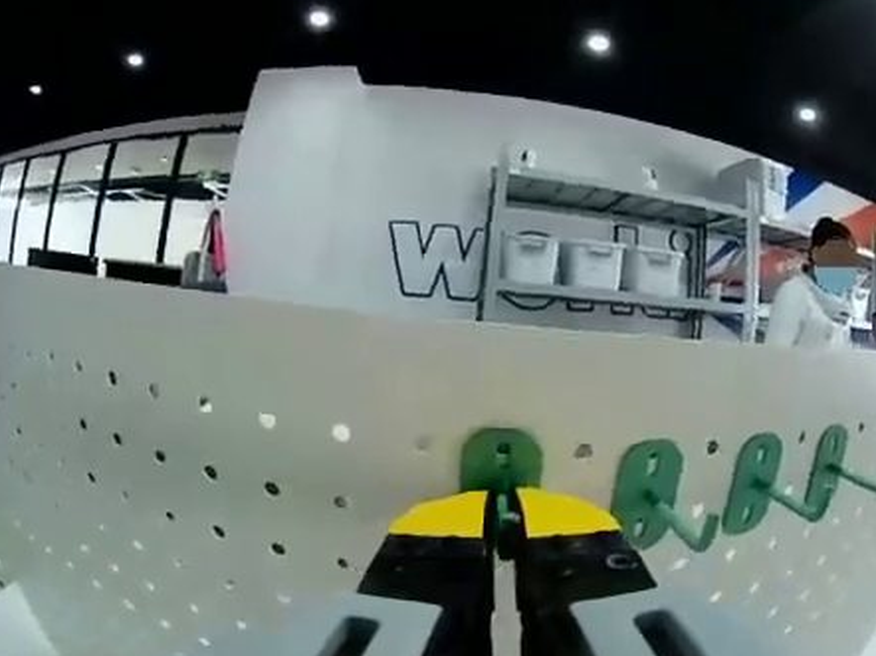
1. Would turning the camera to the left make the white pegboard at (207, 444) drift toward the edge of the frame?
no
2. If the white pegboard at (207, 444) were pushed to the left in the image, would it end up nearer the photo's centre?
no
